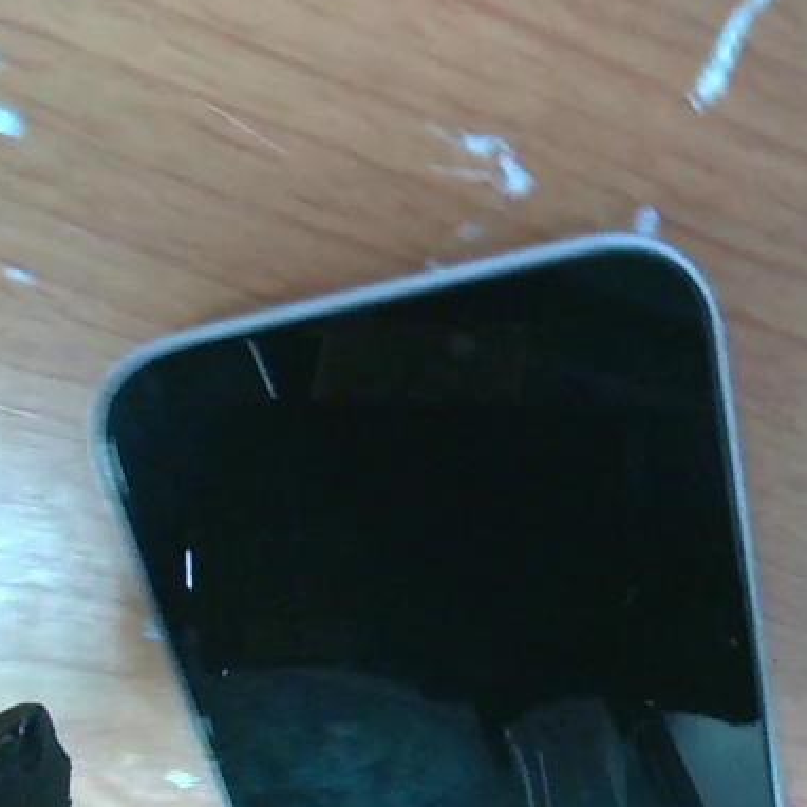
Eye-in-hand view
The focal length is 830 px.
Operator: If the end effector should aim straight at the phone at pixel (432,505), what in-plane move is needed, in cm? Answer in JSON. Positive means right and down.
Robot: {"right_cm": -0.5, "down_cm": -2.5}
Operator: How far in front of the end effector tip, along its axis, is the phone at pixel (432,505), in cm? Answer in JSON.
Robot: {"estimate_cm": 1.4}
